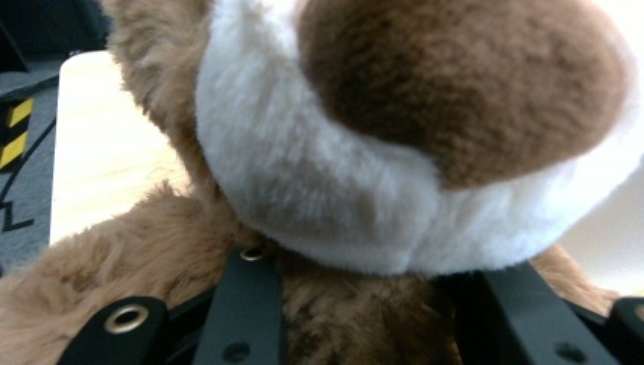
Which object lies further away from the lens, the surface at 44,67 or the bear near 395,152?
the surface at 44,67
Which object lies further away from the lens, the surface at 298,234 or the surface at 93,155?
the surface at 93,155
Which object lies further away from the lens, the surface at 410,126 or the surface at 0,165?
the surface at 0,165
dist the surface at 93,155 to the bear near 395,152? Measure in centimeters. No need to be exact.
30 centimetres
